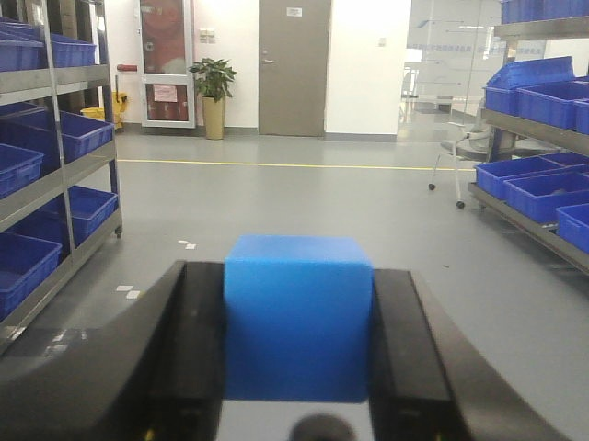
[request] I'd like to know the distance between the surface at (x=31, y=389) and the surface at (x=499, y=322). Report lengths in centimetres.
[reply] The surface at (x=499, y=322) lies at a distance from the surface at (x=31, y=389) of about 212.1cm.
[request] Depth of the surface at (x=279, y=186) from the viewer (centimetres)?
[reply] The surface at (x=279, y=186) lies at roughly 362.0cm from the camera.
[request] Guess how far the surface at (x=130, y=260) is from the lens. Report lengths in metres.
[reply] The range from the camera to the surface at (x=130, y=260) is 2.364m.
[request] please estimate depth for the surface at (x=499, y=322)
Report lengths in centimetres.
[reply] Along the camera's viewing axis, the surface at (x=499, y=322) is 191.1cm out.
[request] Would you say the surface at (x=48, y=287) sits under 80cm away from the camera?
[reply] no
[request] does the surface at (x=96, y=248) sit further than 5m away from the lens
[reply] no
